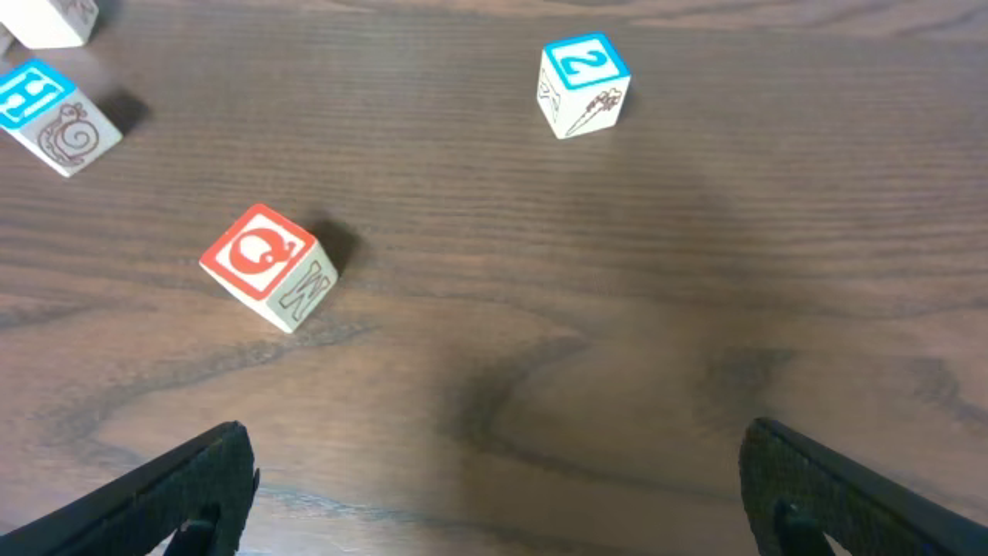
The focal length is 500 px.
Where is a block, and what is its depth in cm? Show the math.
Location: (584, 76)
Edge pixels: (570, 39), (595, 130)
Apparent span = √((595 − 570)² + (130 − 39)²) = 94 px
True span ≈ 4.0 cm
Distance from the camera = focal length × true span / apparent span = 500 × 4.0 / 94 = 21.3 cm
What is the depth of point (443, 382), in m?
0.183
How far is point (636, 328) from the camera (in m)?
0.192
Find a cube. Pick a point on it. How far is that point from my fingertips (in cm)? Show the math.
Where the fingertips would meet: pixel (488, 460), depth ≈ 9.5 cm
Cube: pixel (53, 118), depth ≈ 20.4 cm
Forward = object depth − fingertip depth = 20.4 − 9.5 = 10.9 cm
Right of the fingertips ≈ -17.9 cm
Down from the fingertips ≈ -10.0 cm
Distance = √(forward² + right² + down²) = √(10.9² + (-17.9)² + (-10.0)²) = 23.2 cm
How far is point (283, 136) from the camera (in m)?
0.232
